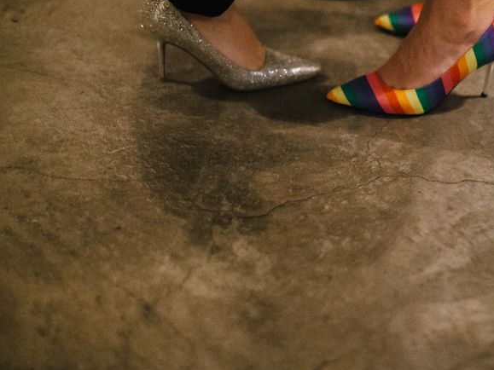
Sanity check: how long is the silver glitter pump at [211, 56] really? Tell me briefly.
I'd guess 0.23 metres.
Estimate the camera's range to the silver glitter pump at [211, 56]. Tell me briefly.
The depth is 1.35 metres.
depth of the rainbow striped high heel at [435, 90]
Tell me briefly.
Looks like 1.33 metres.
